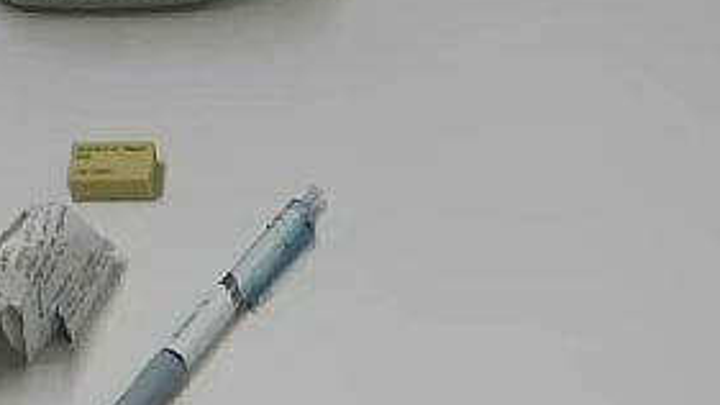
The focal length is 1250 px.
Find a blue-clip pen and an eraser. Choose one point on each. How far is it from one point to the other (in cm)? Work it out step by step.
Blue-clip pen: pixel (288, 234), depth ≈ 44.5 cm
Eraser: pixel (106, 170), depth ≈ 46.7 cm
Difference in the image plane ≈ 7.2 cm
Depth difference = 46.7 − 44.5 = 2.2 cm
Straight-line distance = √(difference in the image plane² + depth difference²) = √(7.2² + 2.2²) = 7.5 cm
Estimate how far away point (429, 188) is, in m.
0.466
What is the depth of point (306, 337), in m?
0.426
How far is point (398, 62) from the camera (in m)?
0.510
